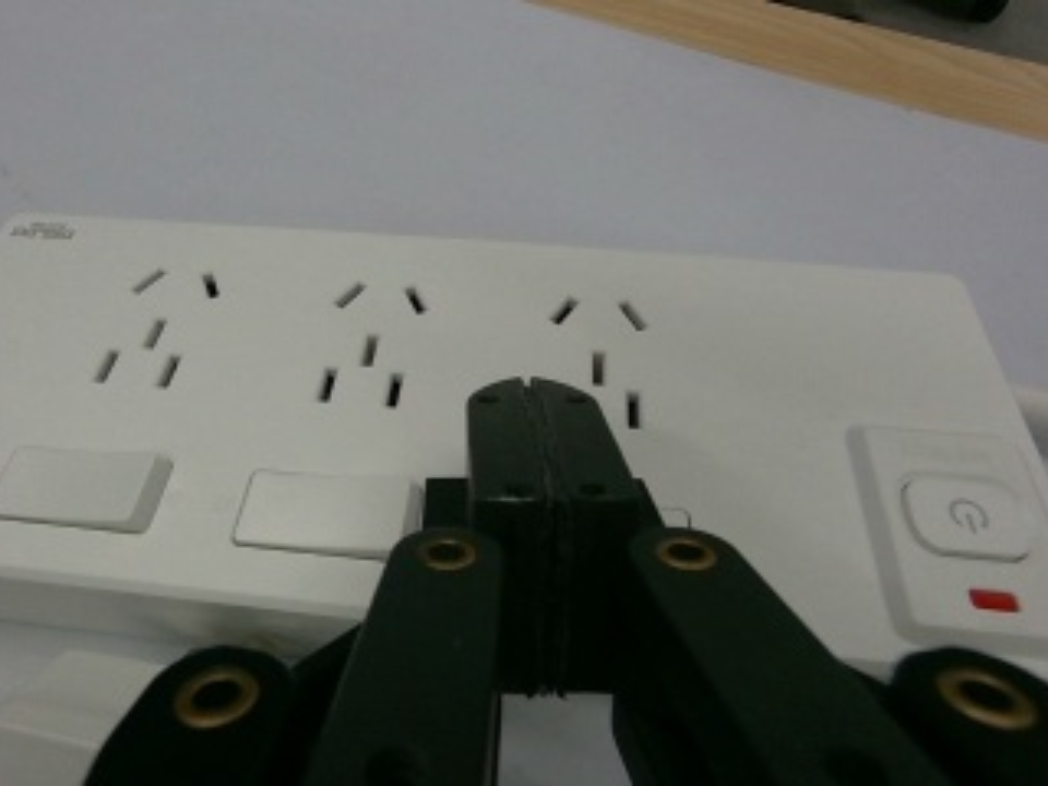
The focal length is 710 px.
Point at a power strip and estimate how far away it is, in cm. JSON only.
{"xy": [155, 433], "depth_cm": 12.8}
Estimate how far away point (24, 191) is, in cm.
20.9
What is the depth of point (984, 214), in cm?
19.5
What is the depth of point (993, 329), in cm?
17.0
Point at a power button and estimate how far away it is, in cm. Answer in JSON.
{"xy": [967, 519], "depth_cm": 11.2}
